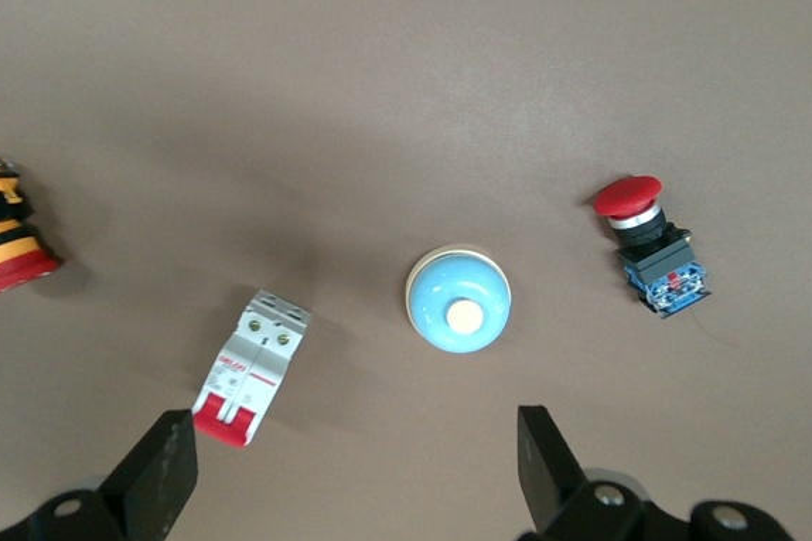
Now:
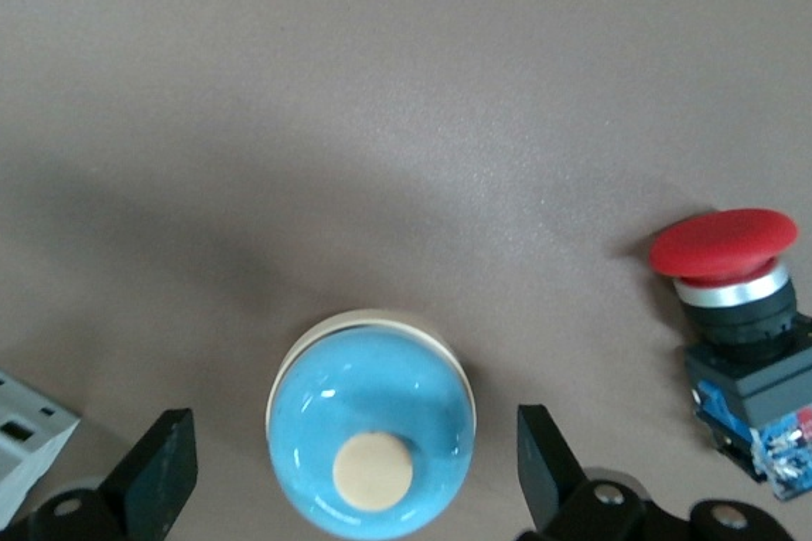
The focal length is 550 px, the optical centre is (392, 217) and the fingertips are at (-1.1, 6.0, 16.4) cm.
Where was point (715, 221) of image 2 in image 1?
[628, 183]
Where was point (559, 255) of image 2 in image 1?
[548, 207]
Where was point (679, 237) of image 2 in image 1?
[608, 195]
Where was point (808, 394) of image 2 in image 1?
[672, 265]
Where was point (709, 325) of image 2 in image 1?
[623, 237]
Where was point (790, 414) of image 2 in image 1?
[663, 276]
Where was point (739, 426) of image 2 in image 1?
[642, 286]
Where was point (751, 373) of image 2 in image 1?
[644, 258]
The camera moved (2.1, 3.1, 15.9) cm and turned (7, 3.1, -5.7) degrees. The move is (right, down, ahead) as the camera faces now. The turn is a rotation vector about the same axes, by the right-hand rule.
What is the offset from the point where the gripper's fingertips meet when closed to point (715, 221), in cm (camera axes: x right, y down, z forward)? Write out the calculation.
In image 1: (628, 183)
Lens distortion: small
With the camera's turn undone = (628, 183) rotated by (-7, -3.1, 5.7) degrees = (593, 272)
Shift in x = 593 - 715 = -122 px
Pixels from centre = 593 - 392 = 201 px
Depth = (focal length * move right - pixels from centre * move ahead) / shift = (550 * 2.1 - 201 * 15.9) / (-122) = (1155 - 3195.9) / (-122) = -2040.9 / (-122) = 16.7 cm
Right of the camera = (x - centre x) * depth / focal length = (715 - 392) * 16.7 / 550 = 9.8 cm
Down from the camera = (y - centre y) * depth / focal length = (221 - 217) * 16.7 / 550 = 0.1 cm
Offset = (right, down, depth) - fingertips = (9.8, 0.1, 16.7) - (-1.1, 6.0, 16.4) = (10.9, -5.9, 0.3) cm
Between the fingers? no
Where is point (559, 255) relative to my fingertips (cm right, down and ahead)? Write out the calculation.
In image 1: (548, 207)
Lens distortion: small
With the camera's turn undone = (548, 207) rotated by (-7, -3.1, 5.7) degrees = (514, 288)
Shift in x = 514 - 559 = -45 px
Pixels from centre = 514 - 392 = 122 px
Depth = (focal length * move right - pixels from centre * move ahead) / shift = (550 * 2.1 - 122 * 15.9) / (-45) = (1155 - 1939.8) / (-45) = -784.8 / (-45) = 17.4 cm
Right of the camera = (x - centre x) * depth / focal length = (559 - 392) * 17.4 / 550 = 5.3 cm
Down from the camera = (y - centre y) * depth / focal length = (255 - 217) * 17.4 / 550 = 1.2 cm
Offset = (right, down, depth) - fingertips = (5.3, 1.2, 17.4) - (-1.1, 6.0, 16.4) = (6.4, -4.8, 1.0) cm
Between the fingers? no
